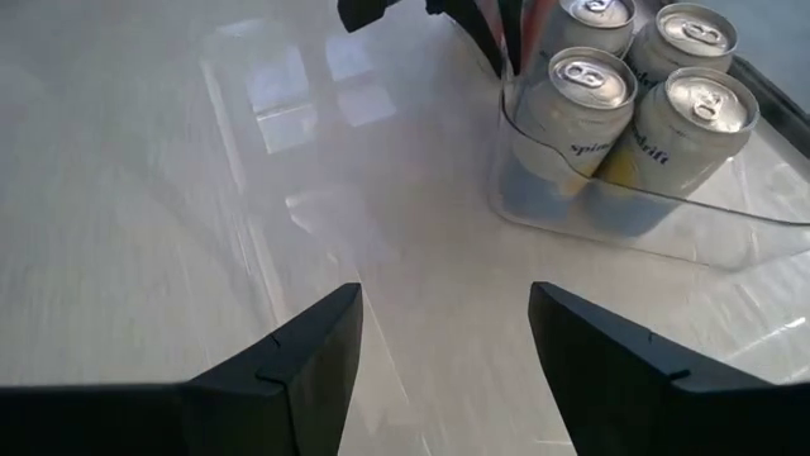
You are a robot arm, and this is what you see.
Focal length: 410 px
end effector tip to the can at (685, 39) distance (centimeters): 28.9
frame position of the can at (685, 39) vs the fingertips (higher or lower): higher
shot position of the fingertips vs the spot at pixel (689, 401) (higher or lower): higher
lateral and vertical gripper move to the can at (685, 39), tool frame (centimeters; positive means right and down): [17.8, -7.9]
